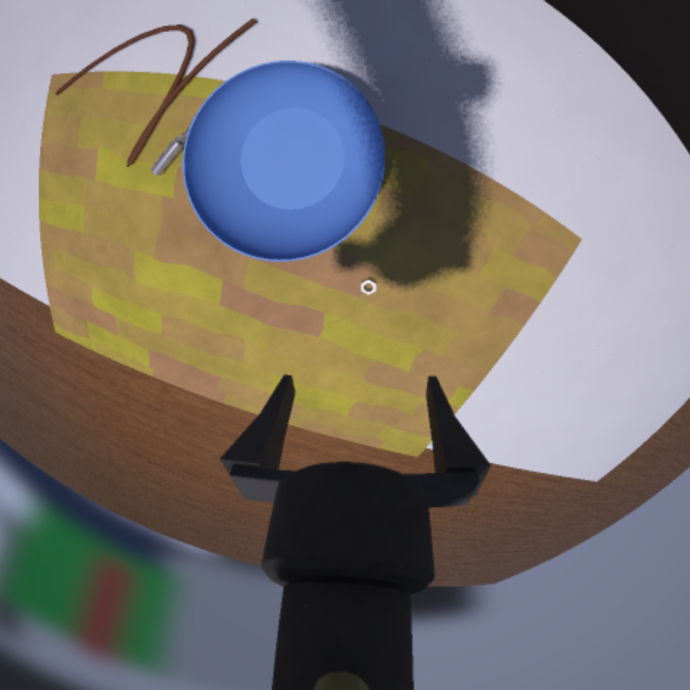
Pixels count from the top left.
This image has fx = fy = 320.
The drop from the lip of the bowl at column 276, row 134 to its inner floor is 0.042 meters.
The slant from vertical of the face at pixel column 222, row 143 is 45 degrees.
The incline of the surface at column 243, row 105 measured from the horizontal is 47 degrees.
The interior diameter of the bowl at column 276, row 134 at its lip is 0.143 meters.
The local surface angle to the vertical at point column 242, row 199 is 50 degrees.
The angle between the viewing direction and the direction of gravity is 36 degrees.
